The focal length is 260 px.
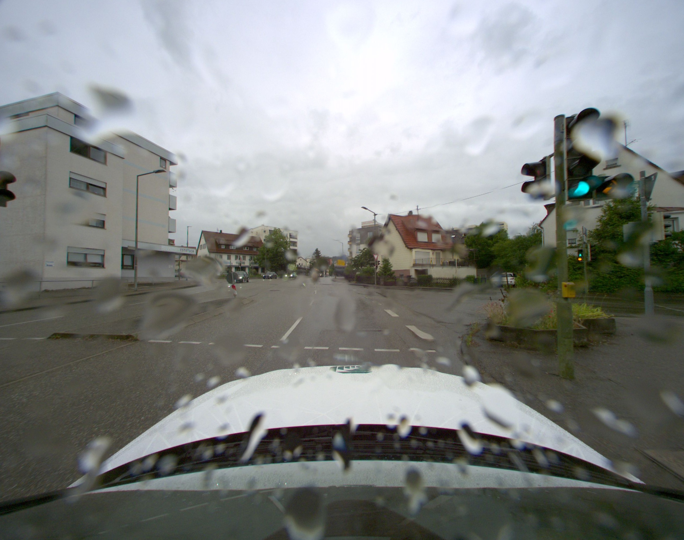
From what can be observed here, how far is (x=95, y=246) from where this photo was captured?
2136cm

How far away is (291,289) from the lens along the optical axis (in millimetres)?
21209

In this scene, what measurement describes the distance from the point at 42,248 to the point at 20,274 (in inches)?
115

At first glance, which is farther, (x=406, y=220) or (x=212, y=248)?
(x=212, y=248)

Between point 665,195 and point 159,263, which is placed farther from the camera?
point 159,263

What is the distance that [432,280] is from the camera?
25.0m

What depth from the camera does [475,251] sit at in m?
37.0

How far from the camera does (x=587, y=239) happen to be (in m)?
19.3

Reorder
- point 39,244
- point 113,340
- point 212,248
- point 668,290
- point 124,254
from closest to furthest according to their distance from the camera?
point 113,340 → point 668,290 → point 39,244 → point 124,254 → point 212,248

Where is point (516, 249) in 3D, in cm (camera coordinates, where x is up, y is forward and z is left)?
(197, 2635, -1751)

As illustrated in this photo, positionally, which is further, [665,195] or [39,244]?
[39,244]

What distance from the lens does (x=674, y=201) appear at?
16.7m

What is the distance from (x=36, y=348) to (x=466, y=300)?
14.6 meters

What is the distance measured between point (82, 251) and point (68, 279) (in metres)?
2.39

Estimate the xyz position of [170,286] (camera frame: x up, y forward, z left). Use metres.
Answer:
(-1.58, 22.74, 15.65)

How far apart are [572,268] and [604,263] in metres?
1.77

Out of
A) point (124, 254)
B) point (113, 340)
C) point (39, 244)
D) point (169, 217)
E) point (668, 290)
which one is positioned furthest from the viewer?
point (169, 217)

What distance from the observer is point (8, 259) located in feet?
62.9

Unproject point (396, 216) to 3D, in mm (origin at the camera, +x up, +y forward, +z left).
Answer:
(6749, 33943, -6563)

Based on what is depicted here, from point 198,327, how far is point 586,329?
9188 mm

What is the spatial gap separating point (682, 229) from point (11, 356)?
27541 mm

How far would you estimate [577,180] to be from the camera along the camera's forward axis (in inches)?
128

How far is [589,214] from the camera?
19510 millimetres
